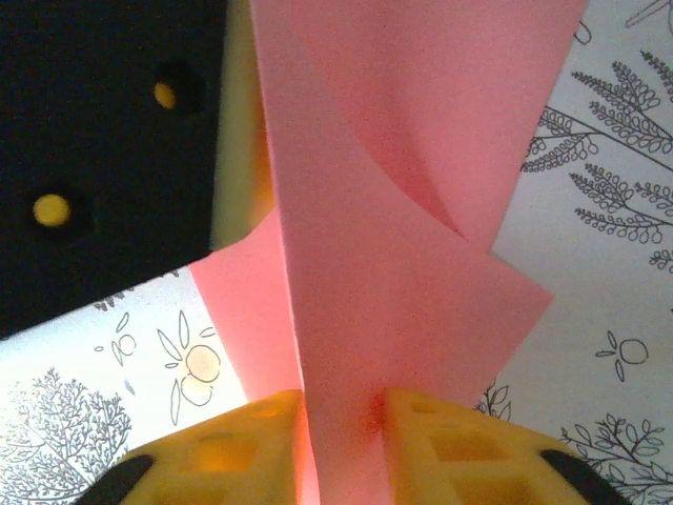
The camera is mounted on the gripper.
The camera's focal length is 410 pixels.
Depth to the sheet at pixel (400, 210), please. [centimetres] 8.8
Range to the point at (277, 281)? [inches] 4.2
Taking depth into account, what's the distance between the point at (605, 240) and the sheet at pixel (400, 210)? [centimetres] 4.6
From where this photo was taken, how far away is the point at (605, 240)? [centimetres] 9.0
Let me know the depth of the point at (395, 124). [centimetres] 9.7
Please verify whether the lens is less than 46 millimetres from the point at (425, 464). no
